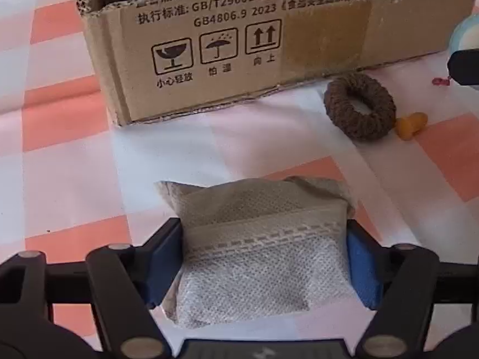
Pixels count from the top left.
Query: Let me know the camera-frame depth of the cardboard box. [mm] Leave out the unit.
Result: 192
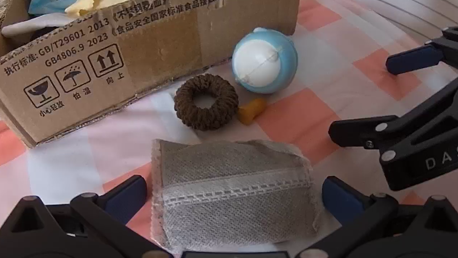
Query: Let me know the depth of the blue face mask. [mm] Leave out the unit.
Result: 243
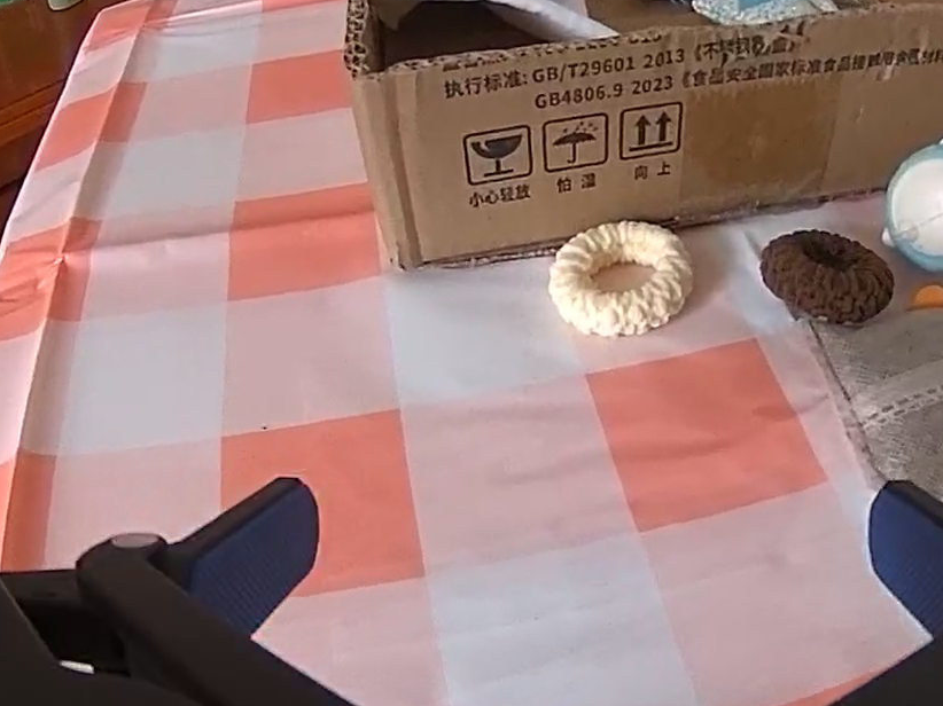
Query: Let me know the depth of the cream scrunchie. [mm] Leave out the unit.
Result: 254
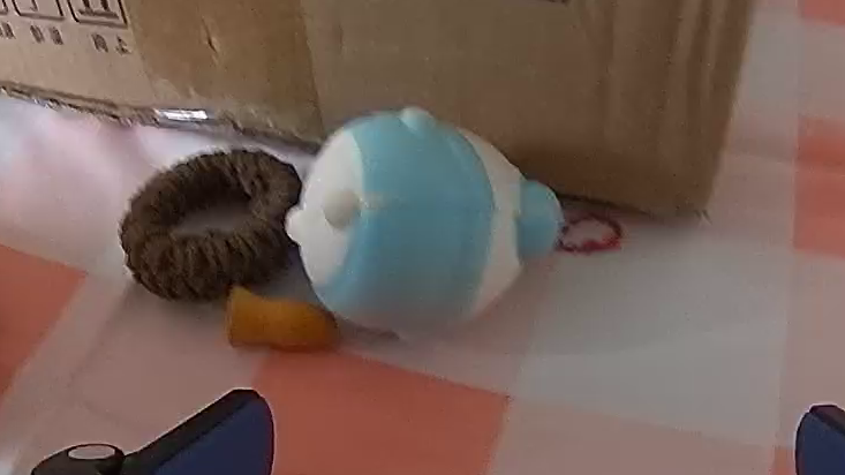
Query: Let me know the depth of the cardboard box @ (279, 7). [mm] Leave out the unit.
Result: 185
